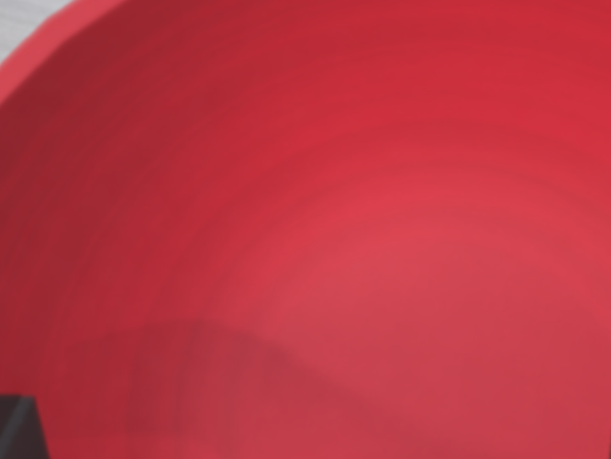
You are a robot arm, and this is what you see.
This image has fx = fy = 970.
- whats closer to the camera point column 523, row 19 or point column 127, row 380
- Point column 523, row 19 sits closer.
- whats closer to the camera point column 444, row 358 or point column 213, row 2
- Point column 213, row 2 sits closer.
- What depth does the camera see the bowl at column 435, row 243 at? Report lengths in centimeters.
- Close to 13.9 cm.
